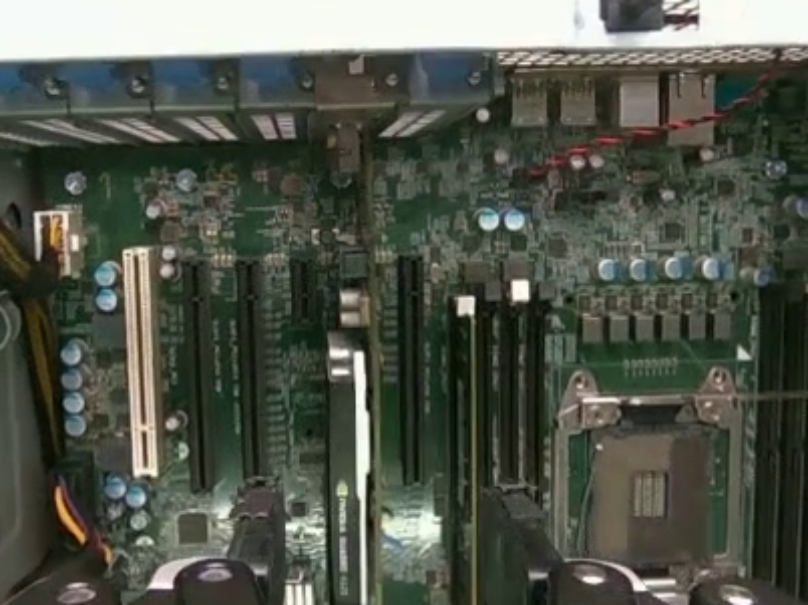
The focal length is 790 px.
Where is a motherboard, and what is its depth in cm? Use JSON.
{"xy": [306, 312], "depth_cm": 30.2}
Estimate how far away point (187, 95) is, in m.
0.190
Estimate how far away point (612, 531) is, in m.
0.316
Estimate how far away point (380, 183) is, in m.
0.304
